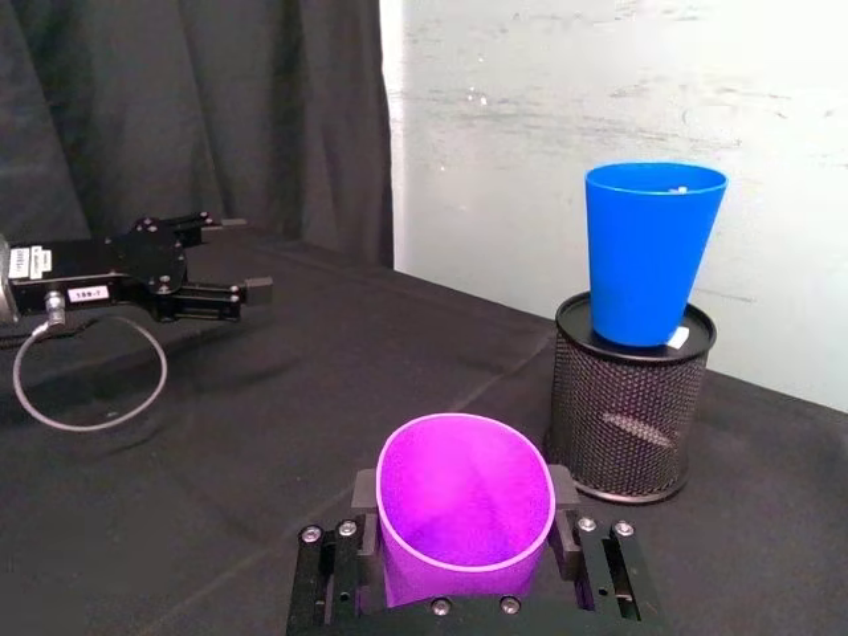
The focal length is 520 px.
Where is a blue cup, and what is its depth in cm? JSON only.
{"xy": [652, 212], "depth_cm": 22.4}
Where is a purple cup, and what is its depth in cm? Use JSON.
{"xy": [467, 502], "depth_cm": 17.2}
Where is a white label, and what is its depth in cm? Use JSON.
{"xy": [84, 294], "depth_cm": 32.6}
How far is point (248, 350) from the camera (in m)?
0.476
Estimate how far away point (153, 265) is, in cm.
34.2
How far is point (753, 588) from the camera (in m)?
0.247
